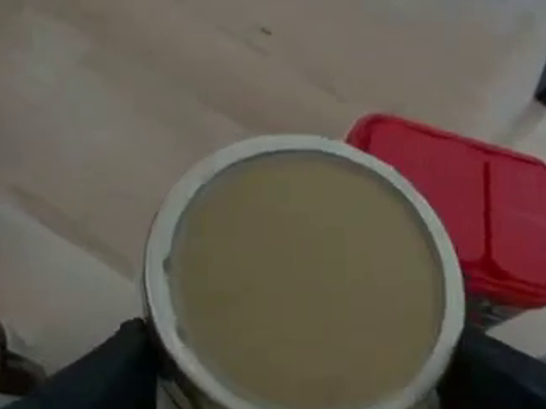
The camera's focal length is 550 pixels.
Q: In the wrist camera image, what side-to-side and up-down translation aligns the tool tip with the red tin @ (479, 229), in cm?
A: 5.2 right and 0.8 up
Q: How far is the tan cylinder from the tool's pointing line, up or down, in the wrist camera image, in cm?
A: 1.6 up
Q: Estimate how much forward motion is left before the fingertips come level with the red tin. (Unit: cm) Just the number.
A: 4.4
